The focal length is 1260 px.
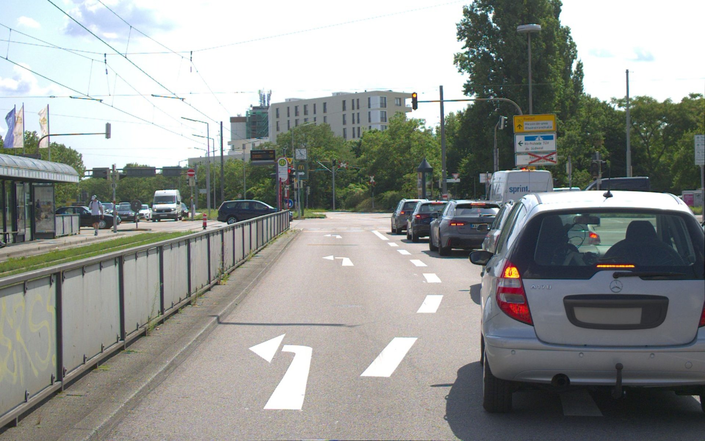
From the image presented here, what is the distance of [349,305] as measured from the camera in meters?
18.1

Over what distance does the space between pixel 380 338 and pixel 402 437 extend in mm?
5819

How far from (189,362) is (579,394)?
428 centimetres

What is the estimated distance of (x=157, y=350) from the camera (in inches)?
468

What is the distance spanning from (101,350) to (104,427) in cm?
227

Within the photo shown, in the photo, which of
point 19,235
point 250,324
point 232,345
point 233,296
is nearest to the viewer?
point 232,345

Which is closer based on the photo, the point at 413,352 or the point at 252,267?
the point at 413,352

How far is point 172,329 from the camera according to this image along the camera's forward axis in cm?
1377

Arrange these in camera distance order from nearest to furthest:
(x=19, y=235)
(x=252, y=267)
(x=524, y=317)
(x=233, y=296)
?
(x=524, y=317) < (x=233, y=296) < (x=252, y=267) < (x=19, y=235)

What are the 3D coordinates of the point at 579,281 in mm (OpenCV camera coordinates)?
(1486, 422, 8138)

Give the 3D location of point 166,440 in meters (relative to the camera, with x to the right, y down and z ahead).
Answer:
(-1.16, 1.41, 7.93)

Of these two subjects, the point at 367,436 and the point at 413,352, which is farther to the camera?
the point at 413,352

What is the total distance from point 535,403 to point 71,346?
333 cm

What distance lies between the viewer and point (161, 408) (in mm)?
9028

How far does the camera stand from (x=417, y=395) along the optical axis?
996cm

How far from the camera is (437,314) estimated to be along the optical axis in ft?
54.9

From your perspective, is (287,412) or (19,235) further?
(19,235)

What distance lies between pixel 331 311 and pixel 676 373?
9.38m

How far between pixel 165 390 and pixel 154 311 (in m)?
3.06

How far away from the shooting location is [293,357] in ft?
39.9

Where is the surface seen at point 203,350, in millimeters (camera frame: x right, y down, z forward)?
(-1449, 1319, 12479)

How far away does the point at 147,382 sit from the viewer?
9.88m

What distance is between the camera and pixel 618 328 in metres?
8.03
